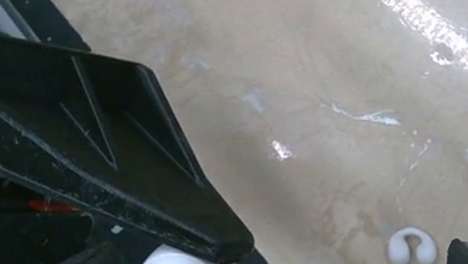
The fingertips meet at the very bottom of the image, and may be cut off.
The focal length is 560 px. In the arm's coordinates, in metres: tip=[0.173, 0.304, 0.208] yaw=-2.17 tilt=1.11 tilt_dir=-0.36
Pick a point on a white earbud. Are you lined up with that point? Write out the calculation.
White earbud: at (398, 247)
Going straight down, the gripper lands at: (283, 253)
Gap right in the picture: about -0.017 m (as if seen from straight overhead; perspective puts the point's pixel right of the landing spot)
Gap up in the picture: about 0.013 m
Picture right, in the arm's axes = (cos(yaw), sin(yaw)) = (cos(-2.17), sin(-2.17)) = (-0.564, -0.826)
Picture up, in the arm's axes = (-sin(yaw), cos(yaw)) = (0.826, -0.564)
Move = gap right * picture right + gap up * picture up = -0.017 * (-0.564, -0.826) + 0.013 * (0.826, -0.564) = (0.020, 0.007) m
Target = tip + move = (0.173, 0.304) + (0.020, 0.007) = (0.193, 0.311) m
Distance to move = sqrt(0.020^2 + 0.007^2) = 0.021 m
Lined up (within 0.02 m)? 0.021 >= 0.02, so no
